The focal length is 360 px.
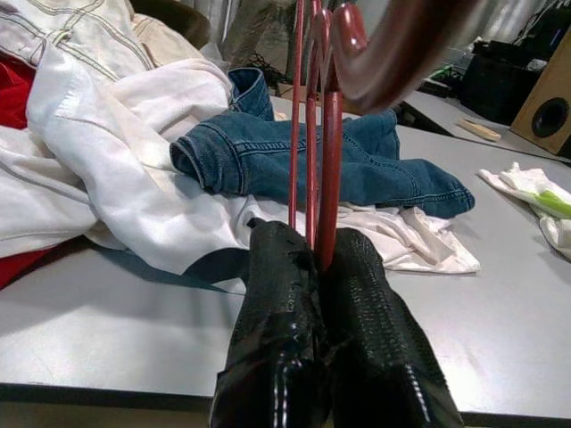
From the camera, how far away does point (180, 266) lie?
0.788ft

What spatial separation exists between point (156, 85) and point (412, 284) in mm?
301

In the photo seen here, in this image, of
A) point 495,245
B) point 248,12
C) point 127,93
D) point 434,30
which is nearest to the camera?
point 434,30

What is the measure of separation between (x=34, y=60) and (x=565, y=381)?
0.497 metres

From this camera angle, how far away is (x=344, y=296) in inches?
2.62

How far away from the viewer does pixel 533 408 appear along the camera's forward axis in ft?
0.814

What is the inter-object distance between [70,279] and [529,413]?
324 millimetres

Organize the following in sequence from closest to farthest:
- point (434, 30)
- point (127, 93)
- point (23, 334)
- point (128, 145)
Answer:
point (434, 30) < point (23, 334) < point (128, 145) < point (127, 93)

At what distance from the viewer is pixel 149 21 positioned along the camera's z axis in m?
0.441

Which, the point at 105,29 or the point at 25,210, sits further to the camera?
the point at 105,29

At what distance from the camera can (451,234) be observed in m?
0.405

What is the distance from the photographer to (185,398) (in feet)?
0.660

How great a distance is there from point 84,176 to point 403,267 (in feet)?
0.916

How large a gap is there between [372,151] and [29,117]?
1.158 feet

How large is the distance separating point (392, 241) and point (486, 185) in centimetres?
37.8

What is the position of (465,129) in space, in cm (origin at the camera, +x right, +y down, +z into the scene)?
(50.0, -22.1, 97.2)

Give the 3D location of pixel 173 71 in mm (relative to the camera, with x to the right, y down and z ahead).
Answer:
(-107, -139, 360)

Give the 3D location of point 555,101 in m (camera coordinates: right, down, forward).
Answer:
(0.767, -0.307, 1.000)

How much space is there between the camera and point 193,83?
0.361 meters

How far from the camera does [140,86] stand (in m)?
0.324

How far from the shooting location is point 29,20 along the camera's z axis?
12.62 inches

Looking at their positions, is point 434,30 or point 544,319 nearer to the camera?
point 434,30

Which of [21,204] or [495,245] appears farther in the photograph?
[495,245]
